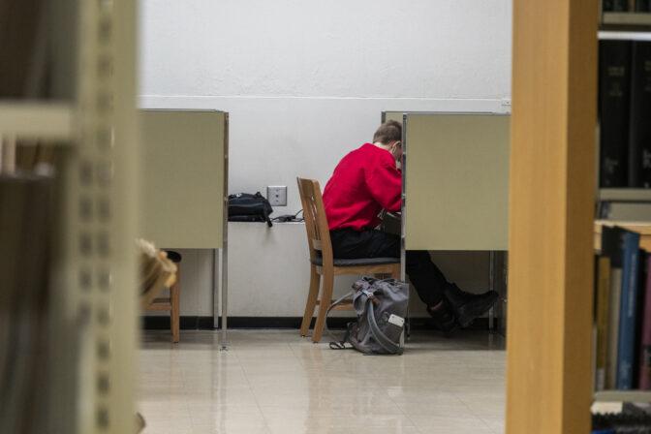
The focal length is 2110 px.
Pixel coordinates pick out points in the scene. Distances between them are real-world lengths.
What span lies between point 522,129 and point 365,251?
665 cm

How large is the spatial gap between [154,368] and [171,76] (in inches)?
124

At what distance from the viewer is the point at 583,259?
4.11m

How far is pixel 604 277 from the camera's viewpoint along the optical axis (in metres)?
4.12

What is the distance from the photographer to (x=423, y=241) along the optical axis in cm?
1120

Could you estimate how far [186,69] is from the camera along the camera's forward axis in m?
12.6

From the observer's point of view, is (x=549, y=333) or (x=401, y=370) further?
(x=401, y=370)

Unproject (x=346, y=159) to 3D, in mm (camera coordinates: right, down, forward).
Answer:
(115, -318, 11625)

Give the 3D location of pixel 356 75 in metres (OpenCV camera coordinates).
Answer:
(0.18, -0.86, 12.77)

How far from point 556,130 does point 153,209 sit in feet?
22.5

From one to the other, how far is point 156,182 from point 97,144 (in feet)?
29.0

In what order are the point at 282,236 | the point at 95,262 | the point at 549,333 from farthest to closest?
the point at 282,236 → the point at 549,333 → the point at 95,262

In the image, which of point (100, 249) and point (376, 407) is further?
point (376, 407)

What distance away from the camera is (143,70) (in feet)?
40.9

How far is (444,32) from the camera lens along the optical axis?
12852 millimetres

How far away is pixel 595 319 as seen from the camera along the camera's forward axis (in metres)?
4.16

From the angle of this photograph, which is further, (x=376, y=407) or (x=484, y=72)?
(x=484, y=72)

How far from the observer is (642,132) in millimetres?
4125

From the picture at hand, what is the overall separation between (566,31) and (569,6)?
0.05 metres

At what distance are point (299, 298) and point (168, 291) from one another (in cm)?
79

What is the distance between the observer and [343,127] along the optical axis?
12.7 metres

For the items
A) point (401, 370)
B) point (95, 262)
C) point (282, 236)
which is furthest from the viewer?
point (282, 236)

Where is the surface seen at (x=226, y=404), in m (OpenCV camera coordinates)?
(-0.39, 0.74, 8.37)
